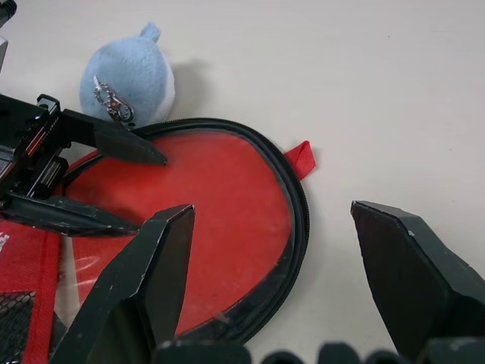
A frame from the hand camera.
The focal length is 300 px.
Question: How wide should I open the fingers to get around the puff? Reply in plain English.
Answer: Roughly 6.9 centimeters.

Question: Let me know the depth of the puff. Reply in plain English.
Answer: Roughly 21.1 centimeters from the viewpoint.

